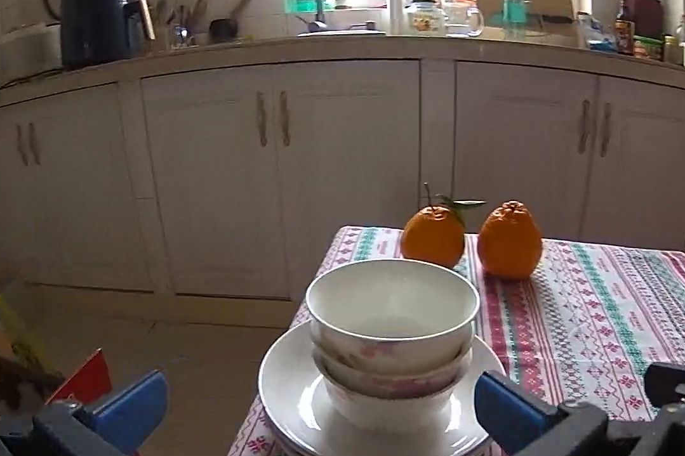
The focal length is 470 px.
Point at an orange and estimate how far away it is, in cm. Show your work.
Position in the image: (508, 238)
Edges: (509, 201), (509, 279)
Size in pixels = 279 - 201 = 78 px
Real size ~ 9.2 cm
Distance = focal length * real size / size in pixels = 470 * 9.2 / 78 = 55.4 cm
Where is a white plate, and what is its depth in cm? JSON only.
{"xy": [292, 392], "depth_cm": 33.7}
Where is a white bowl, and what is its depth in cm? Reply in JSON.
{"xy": [381, 316], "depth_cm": 33.6}
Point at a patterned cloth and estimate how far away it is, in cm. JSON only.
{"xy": [574, 333], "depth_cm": 44.1}
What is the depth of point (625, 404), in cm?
33.9
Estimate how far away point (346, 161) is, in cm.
120.4
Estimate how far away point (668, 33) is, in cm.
113.6
